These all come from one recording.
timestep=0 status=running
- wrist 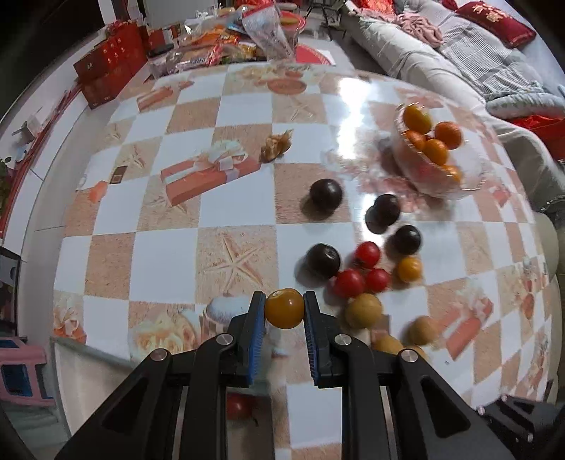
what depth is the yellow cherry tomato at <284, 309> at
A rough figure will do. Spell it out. four inches
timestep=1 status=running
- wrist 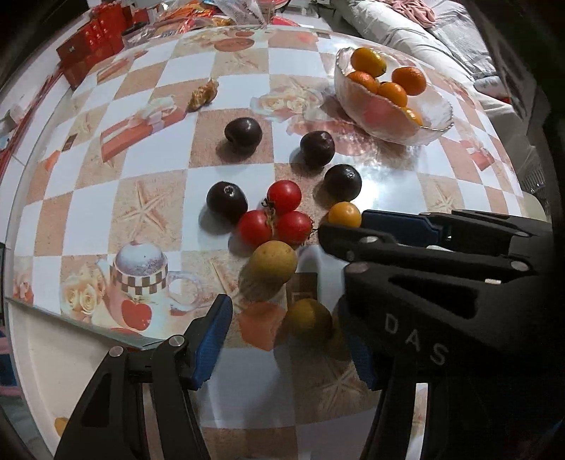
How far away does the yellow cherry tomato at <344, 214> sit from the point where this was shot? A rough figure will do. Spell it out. five inches
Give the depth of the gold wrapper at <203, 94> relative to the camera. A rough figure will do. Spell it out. six inches
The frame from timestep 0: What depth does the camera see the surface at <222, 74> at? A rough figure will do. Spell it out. ten inches
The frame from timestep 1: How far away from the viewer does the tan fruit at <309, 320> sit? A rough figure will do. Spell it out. four inches
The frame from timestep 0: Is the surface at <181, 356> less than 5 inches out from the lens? yes
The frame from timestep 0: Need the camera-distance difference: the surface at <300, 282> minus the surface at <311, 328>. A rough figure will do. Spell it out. three inches
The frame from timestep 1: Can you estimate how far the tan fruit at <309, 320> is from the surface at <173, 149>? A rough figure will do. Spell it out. six inches
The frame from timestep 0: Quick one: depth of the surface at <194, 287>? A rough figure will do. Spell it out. six inches
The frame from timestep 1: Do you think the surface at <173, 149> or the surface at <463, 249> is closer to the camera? the surface at <463, 249>
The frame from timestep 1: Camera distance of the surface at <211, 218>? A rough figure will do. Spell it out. six inches
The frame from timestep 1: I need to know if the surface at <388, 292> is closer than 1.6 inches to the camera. no
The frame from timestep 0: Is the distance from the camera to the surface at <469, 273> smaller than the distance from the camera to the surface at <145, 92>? yes
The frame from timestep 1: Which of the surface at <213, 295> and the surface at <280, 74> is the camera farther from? the surface at <280, 74>
